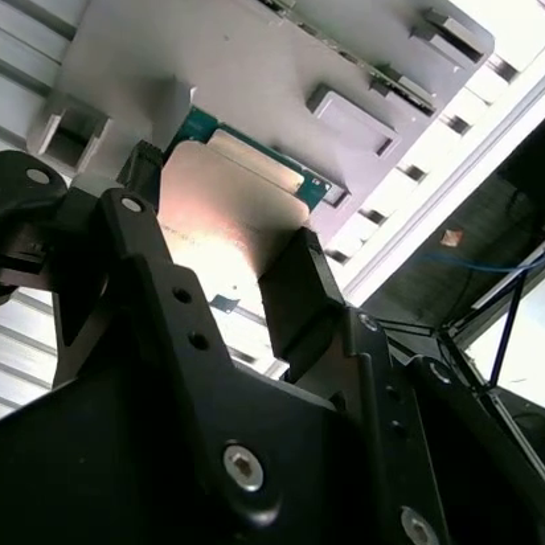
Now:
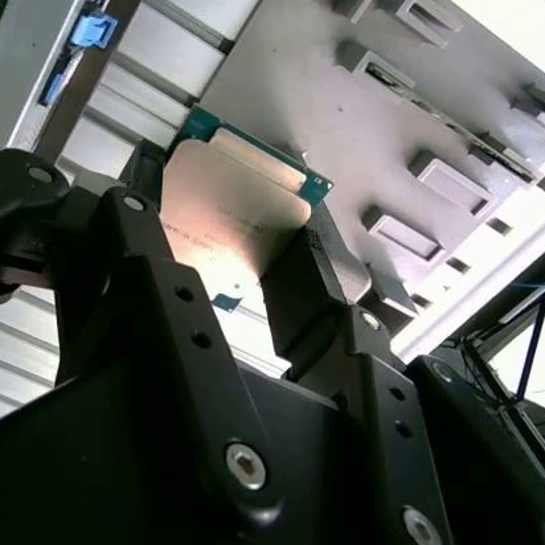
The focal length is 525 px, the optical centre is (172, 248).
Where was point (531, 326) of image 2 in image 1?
[505, 313]
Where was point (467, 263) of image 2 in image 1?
[384, 215]
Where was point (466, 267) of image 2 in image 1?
[383, 219]
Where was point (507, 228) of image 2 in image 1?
[422, 174]
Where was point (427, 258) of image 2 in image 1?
[335, 205]
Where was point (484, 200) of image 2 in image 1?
[389, 139]
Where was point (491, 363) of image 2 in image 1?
[467, 352]
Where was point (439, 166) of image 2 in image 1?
[336, 100]
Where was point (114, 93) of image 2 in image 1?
out of view
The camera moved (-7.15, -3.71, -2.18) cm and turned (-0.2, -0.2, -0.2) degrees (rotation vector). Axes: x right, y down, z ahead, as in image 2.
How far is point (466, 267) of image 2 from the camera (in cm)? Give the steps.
Match in image 1: (383, 219)
Lens distortion: small
Without the rotation = (383, 219) rotated by (0.2, 0.2, 0.2) degrees = (385, 218)
Shift in x = 385 - 466 = -81 px
Pixels from centre = 385 - 172 = 213 px
Depth = (focal length * move right - pixels from centre * move ahead) / shift = (525 * (-7.15) - 213 * (-2.18)) / (-81) = (-3753.75 - (-464.34)) / (-81) = -3289.41 / (-81) = 40.6 cm
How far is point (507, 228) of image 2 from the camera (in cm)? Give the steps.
Match in image 1: (422, 174)
Lens distortion: small
Without the rotation = (422, 174) rotated by (0.2, 0.2, 0.2) degrees = (425, 173)
Shift in x = 425 - 507 = -82 px
Pixels from centre = 425 - 172 = 253 px
Depth = (focal length * move right - pixels from centre * move ahead) / shift = (525 * (-7.15) - 253 * (-2.18)) / (-82) = (-3753.75 - (-551.54)) / (-82) = -3202.21 / (-82) = 39.1 cm
